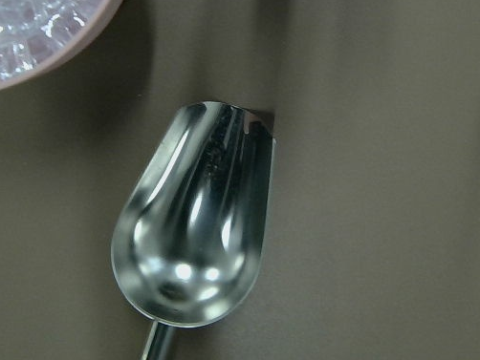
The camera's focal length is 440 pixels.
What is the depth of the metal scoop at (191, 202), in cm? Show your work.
Actual size ≈ 14.9 cm
Edges: (177, 328), (204, 102)
Size in the image = √((204 - 177)² + (328 - 102)²) = 228 px
Distance = focal length · actual size / size in the image = 440 · 14.9 / 228 = 28.8 cm
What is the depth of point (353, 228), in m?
0.321
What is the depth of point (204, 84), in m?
0.318
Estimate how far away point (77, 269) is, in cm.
33.1
